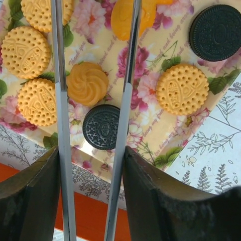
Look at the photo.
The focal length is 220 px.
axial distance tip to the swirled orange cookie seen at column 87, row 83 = 7.7 cm
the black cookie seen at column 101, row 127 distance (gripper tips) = 6.8 cm
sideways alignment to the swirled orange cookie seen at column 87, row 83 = left 0.4 cm
